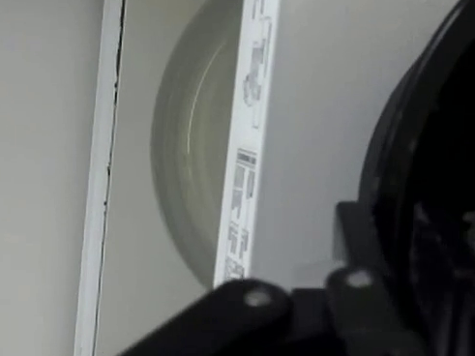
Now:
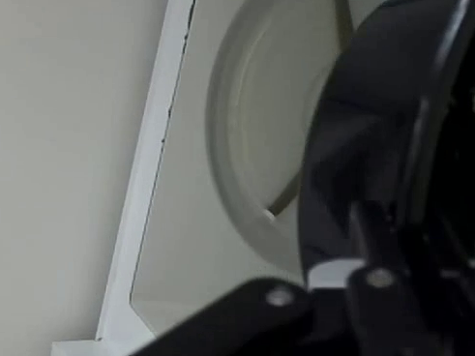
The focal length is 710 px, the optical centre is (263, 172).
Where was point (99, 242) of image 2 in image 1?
[60, 317]
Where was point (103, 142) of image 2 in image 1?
[51, 209]
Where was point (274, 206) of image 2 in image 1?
hidden
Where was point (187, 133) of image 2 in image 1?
[133, 190]
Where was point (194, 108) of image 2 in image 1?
[138, 162]
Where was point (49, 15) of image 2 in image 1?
out of view
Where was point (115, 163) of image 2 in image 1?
[68, 230]
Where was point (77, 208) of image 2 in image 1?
[31, 283]
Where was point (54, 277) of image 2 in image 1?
out of view
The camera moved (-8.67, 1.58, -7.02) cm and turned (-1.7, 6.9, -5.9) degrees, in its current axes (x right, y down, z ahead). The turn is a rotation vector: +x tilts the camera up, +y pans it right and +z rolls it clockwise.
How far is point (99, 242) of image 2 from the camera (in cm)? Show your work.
Match in image 1: (60, 317)
Lens distortion: small
Corrected for the turn = (60, 317) rotated by (1.7, -6.9, 5.9) degrees = (-48, 274)
Shift in x = -48 - 99 = -147 px
Pixels from centre = -48 - 263 = -311 px
Depth = (focal length × move right - pixels from centre × move ahead) / shift = (710 × (-8.67) - (-311) × (-7.02)) / (-147) = (-6155.7 - 2183.22) / (-147) = -8338.92 / (-147) = 56.7 cm
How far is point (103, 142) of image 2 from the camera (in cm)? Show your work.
Match in image 1: (51, 209)
Lens distortion: small
Corrected for the turn = (51, 209) rotated by (1.7, -6.9, 5.9) degrees = (-48, 162)
Shift in x = -48 - 103 = -151 px
Pixels from centre = -48 - 263 = -311 px
Depth = (focal length × move right - pixels from centre × move ahead) / shift = (710 × (-8.67) - (-311) × (-7.02)) / (-151) = (-6155.7 - 2183.22) / (-151) = -8338.92 / (-151) = 55.2 cm
